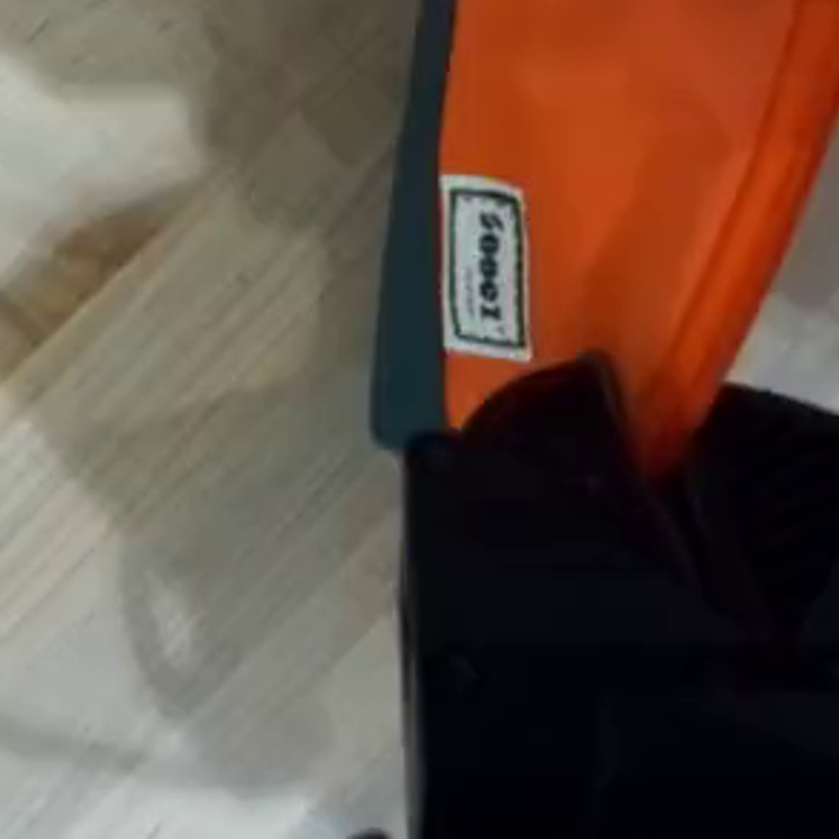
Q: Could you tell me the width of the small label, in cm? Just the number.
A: 1.6
